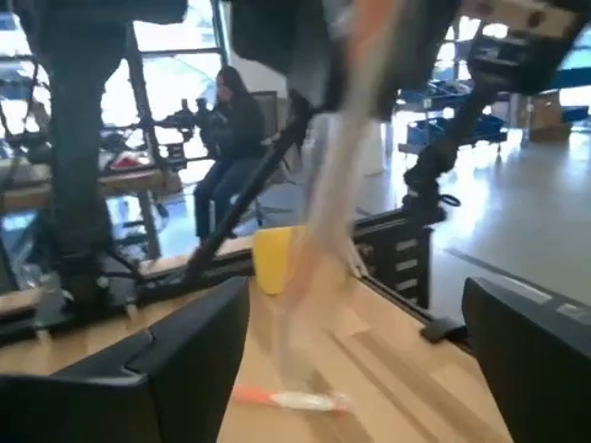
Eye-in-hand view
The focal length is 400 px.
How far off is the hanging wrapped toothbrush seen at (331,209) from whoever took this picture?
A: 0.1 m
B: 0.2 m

A

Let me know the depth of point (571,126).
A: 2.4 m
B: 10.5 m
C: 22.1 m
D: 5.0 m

D

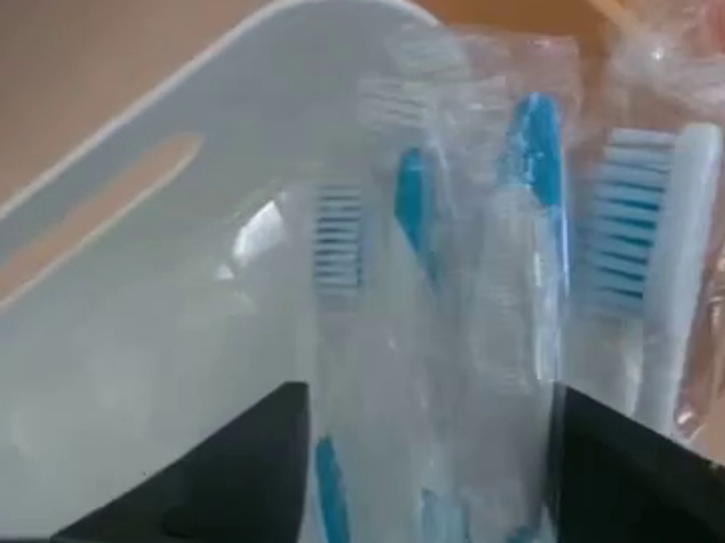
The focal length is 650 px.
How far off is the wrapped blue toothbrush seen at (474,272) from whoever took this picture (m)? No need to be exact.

0.1 m

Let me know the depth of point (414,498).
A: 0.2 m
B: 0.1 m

B

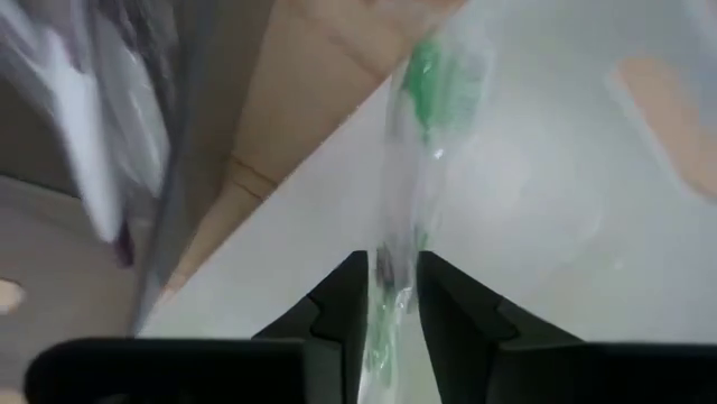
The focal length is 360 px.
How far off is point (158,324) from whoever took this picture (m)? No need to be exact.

0.2 m

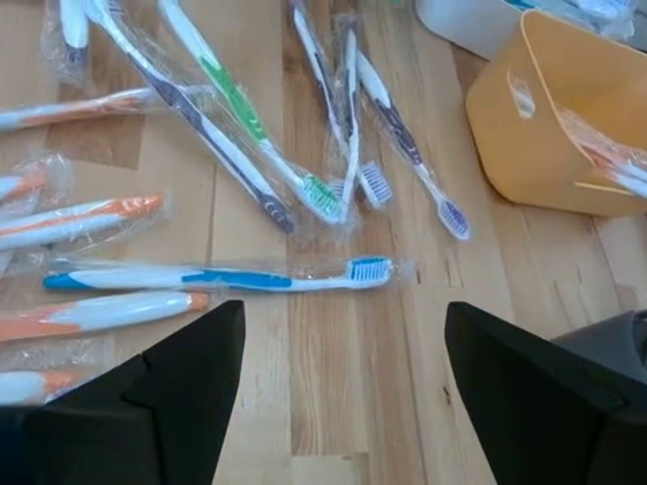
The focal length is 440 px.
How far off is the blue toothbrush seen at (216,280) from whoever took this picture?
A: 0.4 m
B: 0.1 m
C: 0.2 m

C

